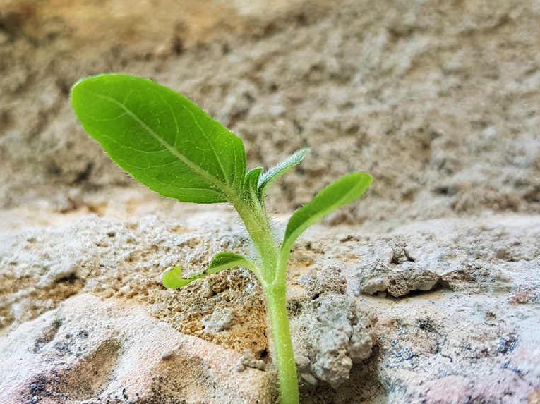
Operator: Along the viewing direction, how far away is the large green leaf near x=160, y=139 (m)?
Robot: 0.106 meters.
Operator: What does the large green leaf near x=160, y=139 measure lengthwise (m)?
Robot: 0.026 meters.
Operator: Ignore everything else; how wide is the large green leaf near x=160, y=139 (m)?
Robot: 0.012 meters.
